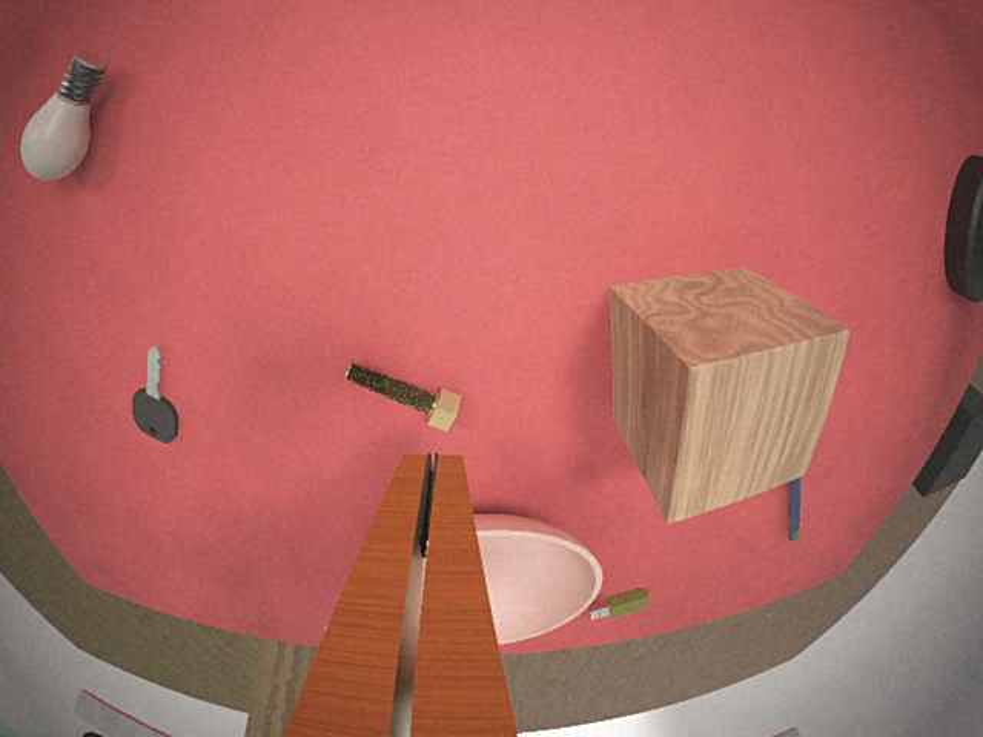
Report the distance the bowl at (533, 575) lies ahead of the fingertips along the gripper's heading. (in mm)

Around 36 mm

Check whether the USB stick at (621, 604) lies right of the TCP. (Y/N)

Y

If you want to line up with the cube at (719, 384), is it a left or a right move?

Right

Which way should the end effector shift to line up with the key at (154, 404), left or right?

Left

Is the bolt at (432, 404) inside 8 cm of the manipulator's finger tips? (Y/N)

Y

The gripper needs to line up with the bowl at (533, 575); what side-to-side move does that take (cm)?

3.7 cm to the right

